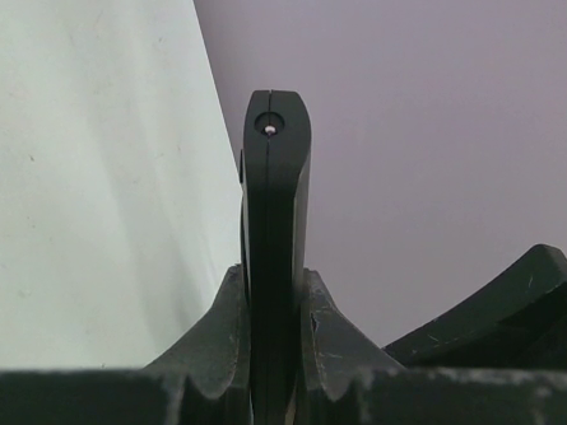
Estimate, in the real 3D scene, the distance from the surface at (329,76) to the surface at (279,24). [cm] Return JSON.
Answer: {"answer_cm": 10.0}
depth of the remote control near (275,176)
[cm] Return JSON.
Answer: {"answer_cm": 9.2}
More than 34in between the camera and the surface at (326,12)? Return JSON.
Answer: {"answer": false}
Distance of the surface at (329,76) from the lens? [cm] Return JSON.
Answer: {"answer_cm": 70.1}
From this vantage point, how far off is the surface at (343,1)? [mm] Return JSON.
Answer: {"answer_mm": 665}
